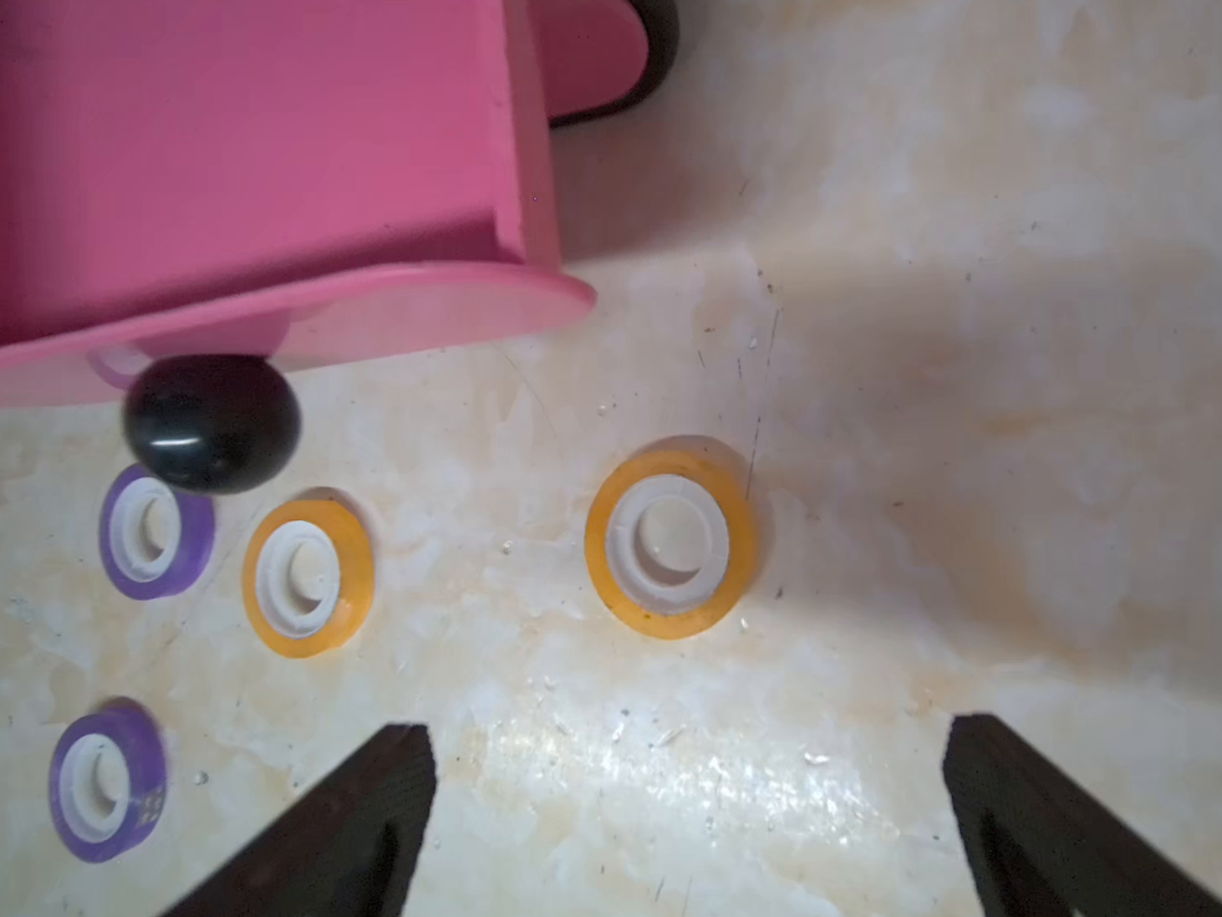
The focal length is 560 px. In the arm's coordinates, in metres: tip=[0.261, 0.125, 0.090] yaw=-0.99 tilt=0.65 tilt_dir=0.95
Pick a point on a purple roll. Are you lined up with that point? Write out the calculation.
Purple roll: pixel (105, 771)
Spot straight below the gripper: (756, 655)
Error right in the picture ≈ -0.283 m
Error up in the picture ≈ -0.062 m
Picture right, in the arm's axes = (cos(yaw), sin(yaw)) = (cos(-0.99), sin(-0.99)) = (0.549, -0.836)
Picture up, in the arm's axes = (-sin(yaw), cos(yaw)) = (0.836, 0.549)
Move = error right · picture right + error up · picture up = -0.283 · (0.549, -0.836) + (-0.062) · (0.836, 0.549) = (-0.207, 0.203) m
New position = tip + move = (0.261, 0.125) + (-0.207, 0.203) = (0.054, 0.328) m
Length of the move = √((-0.207)² + 0.203²) = 0.290 m
Lined up (within 0.02 m)? 0.290 ≥ 0.02, so no
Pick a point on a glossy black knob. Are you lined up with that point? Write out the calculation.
Glossy black knob: pixel (211, 409)
Spot straight below the gripper: (756, 655)
Error right in the picture ≈ -0.101 m
Error up in the picture ≈ 0.061 m
Picture right, in the arm's axes = (cos(yaw), sin(yaw)) = (cos(-0.99), sin(-0.99)) = (0.549, -0.836)
Picture up, in the arm's axes = (-sin(yaw), cos(yaw)) = (0.836, 0.549)
Move = error right · picture right + error up · picture up = -0.101 · (0.549, -0.836) + 0.061 · (0.836, 0.549) = (-0.004, 0.118) m
New position = tip + move = (0.261, 0.125) + (-0.004, 0.118) = (0.257, 0.243) m
Length of the move = √((-0.004)² + 0.118²) = 0.118 m
Lined up (within 0.02 m)? 0.118 ≥ 0.02, so no
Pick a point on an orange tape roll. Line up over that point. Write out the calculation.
Orange tape roll: pixel (312, 618)
Spot straight below the gripper: (756, 655)
Error right in the picture ≈ -0.171 m
Error up in the picture ≈ 0.004 m
Picture right, in the arm's axes = (cos(yaw), sin(yaw)) = (cos(-0.99), sin(-0.99)) = (0.549, -0.836)
Picture up, in the arm's axes = (-sin(yaw), cos(yaw)) = (0.836, 0.549)
Move = error right · picture right + error up · picture up = -0.171 · (0.549, -0.836) + 0.004 · (0.836, 0.549) = (-0.091, 0.145) m
New position = tip + move = (0.261, 0.125) + (-0.091, 0.145) = (0.170, 0.270) m
Length of the move = √((-0.091)² + 0.145²) = 0.171 m
Lined up before the move (within 0.02 m)? 0.171 ≥ 0.02, so no
